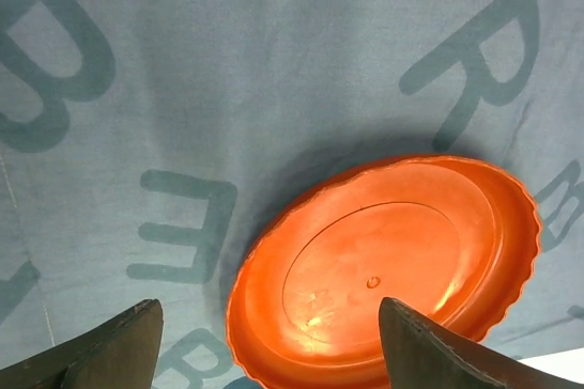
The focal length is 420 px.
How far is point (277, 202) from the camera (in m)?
0.20
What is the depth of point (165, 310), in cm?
21.8
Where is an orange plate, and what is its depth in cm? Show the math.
Pixel: (435, 233)
Edges: (234, 354), (527, 192)
Size in the image = √((527 - 234)² + (354 - 192)²) = 335 px
Actual size ≈ 17.0 cm
Depth = focal length · actual size / size in the image = 420 · 17.0 / 335 = 21.3 cm
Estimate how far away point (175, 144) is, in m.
0.17
